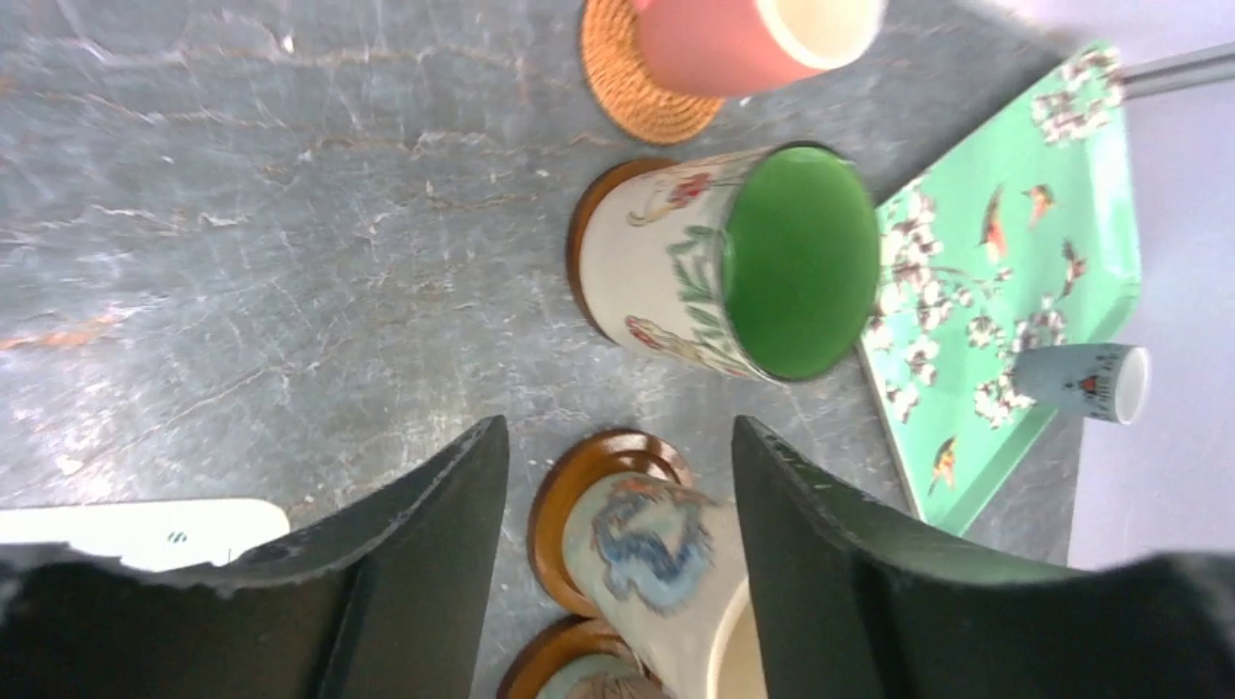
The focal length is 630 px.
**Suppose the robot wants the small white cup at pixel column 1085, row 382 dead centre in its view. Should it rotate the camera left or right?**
right

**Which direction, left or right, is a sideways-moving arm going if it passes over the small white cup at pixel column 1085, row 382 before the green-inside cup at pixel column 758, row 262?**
left

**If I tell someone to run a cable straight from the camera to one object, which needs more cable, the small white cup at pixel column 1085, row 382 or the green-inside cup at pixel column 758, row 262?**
the small white cup

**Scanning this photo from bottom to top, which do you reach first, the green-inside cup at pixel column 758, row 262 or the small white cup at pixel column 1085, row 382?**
the small white cup

